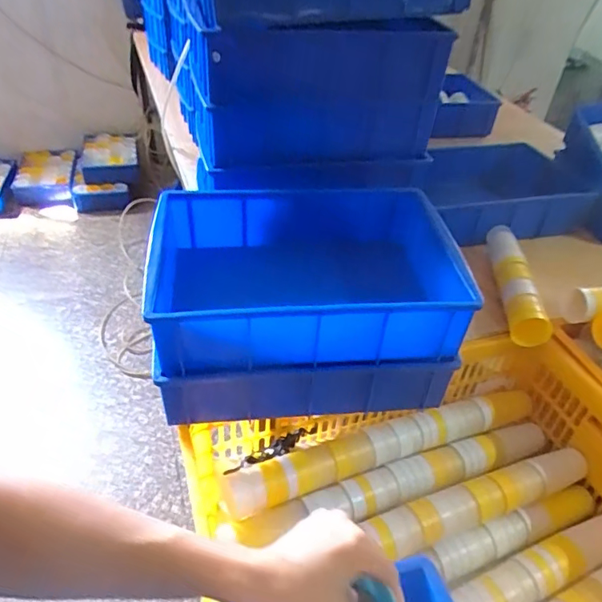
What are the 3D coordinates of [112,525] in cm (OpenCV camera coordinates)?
(-13.0, 15.5, 34.7)

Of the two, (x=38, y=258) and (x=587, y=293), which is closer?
(x=587, y=293)

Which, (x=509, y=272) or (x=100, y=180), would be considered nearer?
(x=509, y=272)

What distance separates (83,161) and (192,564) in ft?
7.844

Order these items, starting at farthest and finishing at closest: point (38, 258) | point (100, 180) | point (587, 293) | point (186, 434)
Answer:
point (100, 180)
point (38, 258)
point (587, 293)
point (186, 434)

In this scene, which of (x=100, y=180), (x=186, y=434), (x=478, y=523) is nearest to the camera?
(x=186, y=434)

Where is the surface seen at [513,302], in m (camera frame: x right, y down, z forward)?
(0.359, 0.002, 0.851)

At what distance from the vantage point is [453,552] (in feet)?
2.415

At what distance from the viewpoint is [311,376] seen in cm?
64.6

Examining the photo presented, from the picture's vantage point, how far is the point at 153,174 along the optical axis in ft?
8.420

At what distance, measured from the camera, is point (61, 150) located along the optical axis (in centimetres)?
239.1

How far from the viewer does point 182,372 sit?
61.3 centimetres

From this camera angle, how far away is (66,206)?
2334 mm

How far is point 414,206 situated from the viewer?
2.567 feet

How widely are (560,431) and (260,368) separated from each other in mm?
562

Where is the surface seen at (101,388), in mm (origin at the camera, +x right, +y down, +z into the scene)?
(-663, 291, 1672)

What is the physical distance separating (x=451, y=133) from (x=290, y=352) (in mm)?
1169

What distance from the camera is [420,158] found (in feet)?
2.902

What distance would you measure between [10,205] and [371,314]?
220.7 cm

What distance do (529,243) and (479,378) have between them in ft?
1.249

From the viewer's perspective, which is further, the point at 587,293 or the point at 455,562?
the point at 587,293

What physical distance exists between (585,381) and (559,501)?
19.5 cm

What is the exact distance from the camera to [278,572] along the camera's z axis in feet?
1.126
